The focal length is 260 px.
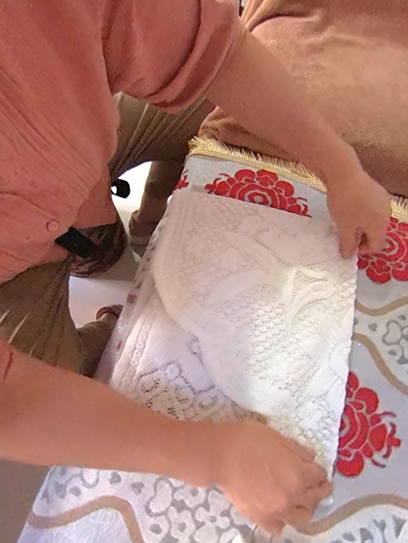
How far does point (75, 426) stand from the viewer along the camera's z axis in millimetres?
238

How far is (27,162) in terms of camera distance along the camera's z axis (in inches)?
8.29

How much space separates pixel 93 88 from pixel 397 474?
1.840ft

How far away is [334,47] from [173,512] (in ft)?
2.597

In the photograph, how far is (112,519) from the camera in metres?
0.299

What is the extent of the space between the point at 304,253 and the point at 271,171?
0.563 feet

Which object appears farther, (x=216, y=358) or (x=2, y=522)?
(x=2, y=522)

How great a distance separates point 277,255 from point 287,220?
0.062m

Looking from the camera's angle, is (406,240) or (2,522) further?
(2,522)

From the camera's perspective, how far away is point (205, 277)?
0.375 meters

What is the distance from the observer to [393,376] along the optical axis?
1.199 ft

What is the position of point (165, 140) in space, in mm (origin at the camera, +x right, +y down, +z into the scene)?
(-90, -308, 600)

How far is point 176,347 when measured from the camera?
347mm

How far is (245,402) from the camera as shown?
0.328 m

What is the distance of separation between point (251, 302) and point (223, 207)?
0.512 ft

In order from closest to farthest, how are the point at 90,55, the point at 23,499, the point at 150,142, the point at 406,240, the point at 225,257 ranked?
the point at 90,55 < the point at 225,257 < the point at 406,240 < the point at 150,142 < the point at 23,499

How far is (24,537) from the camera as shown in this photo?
0.309 m

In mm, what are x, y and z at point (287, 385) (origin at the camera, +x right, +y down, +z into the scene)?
(110, 149, 334)

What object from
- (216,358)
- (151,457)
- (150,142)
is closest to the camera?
(151,457)

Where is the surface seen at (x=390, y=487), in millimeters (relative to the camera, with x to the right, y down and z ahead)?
(241, 279, 330)

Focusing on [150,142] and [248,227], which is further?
[150,142]

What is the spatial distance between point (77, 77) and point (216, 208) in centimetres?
24.3

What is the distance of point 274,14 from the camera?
504mm
